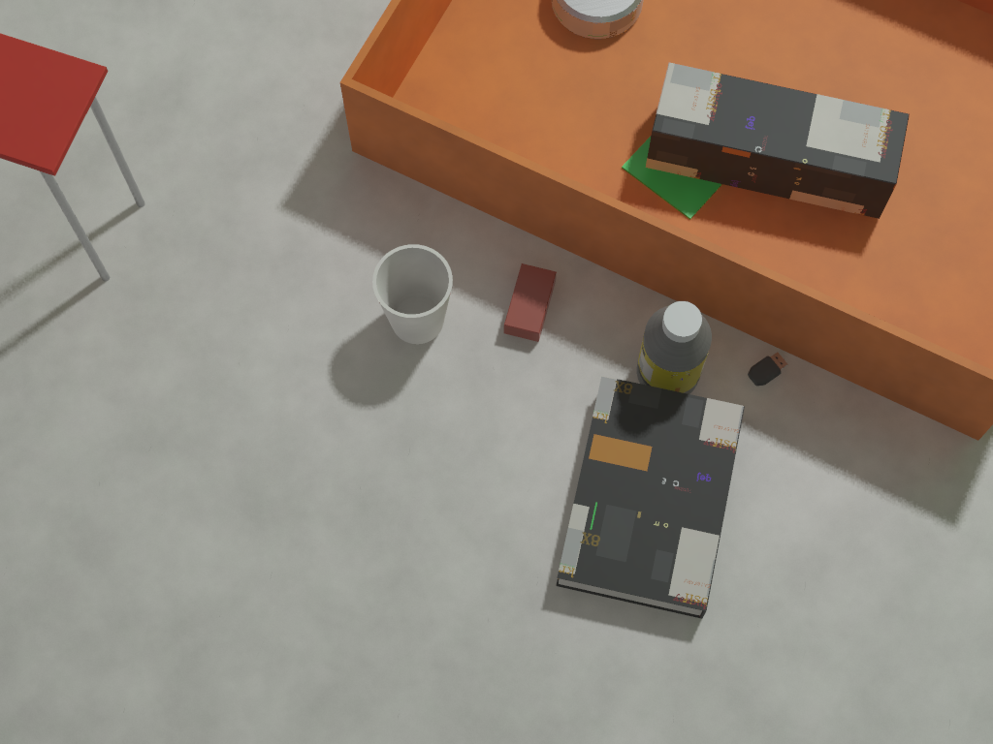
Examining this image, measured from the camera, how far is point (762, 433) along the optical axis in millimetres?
1362

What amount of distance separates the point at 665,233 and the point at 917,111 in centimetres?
32.0

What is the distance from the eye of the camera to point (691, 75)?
1.398 metres

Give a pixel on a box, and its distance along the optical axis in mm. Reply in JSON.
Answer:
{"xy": [777, 140], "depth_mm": 1375}

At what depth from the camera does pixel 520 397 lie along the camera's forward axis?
1373 mm

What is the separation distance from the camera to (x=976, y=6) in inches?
59.06

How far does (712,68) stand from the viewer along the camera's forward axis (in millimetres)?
1481

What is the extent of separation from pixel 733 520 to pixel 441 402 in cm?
26.3

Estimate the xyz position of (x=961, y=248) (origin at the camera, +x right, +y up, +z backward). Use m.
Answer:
(0.407, 0.108, -1.417)

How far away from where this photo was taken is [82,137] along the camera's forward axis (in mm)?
1461

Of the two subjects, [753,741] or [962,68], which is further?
[962,68]

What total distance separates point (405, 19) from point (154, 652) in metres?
0.576

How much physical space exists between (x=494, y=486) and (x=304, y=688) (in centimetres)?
22.4

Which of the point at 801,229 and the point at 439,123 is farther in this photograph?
the point at 801,229

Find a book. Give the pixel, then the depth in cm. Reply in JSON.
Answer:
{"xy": [651, 497], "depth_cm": 131.2}

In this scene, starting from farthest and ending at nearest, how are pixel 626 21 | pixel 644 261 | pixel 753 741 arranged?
pixel 626 21 → pixel 644 261 → pixel 753 741

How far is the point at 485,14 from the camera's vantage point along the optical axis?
4.927ft

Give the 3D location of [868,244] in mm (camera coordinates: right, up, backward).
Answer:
(326, 112, -1419)

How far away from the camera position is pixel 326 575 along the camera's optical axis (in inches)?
51.98
